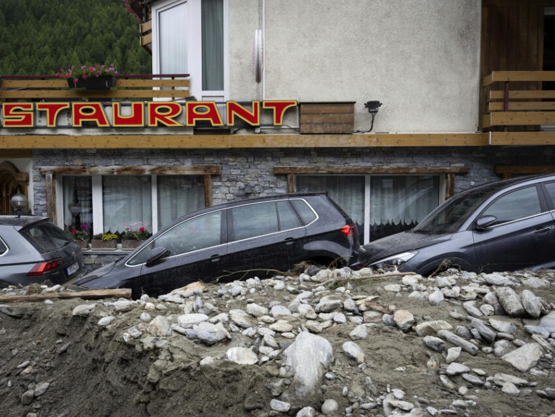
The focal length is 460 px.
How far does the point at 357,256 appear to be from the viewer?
20.6 feet

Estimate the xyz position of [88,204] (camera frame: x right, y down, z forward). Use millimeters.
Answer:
(-4577, -87, 10977)

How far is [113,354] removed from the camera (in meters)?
3.69

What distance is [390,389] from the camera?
2976 millimetres

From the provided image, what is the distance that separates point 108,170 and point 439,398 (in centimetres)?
924

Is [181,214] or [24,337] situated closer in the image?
[24,337]

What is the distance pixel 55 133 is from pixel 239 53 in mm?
4623

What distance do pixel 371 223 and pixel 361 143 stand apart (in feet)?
6.72

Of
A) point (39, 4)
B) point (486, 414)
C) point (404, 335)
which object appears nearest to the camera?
point (486, 414)

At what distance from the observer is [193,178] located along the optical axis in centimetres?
1095

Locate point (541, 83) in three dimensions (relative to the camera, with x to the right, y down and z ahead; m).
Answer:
(6.07, -2.87, 11.01)

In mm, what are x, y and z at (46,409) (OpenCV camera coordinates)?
(-1845, 1603, 3593)

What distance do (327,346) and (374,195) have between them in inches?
321

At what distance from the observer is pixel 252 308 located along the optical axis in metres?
4.18

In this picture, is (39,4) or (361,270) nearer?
(361,270)

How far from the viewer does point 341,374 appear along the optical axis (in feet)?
10.2

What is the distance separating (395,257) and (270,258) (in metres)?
1.62

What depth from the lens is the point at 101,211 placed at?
10.9 meters

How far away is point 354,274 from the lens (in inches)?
206

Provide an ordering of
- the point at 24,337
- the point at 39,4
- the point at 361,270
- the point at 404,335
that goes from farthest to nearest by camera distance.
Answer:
1. the point at 39,4
2. the point at 361,270
3. the point at 24,337
4. the point at 404,335

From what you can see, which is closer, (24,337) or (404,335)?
(404,335)

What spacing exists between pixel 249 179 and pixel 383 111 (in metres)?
3.47

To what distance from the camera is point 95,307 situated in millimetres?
4353
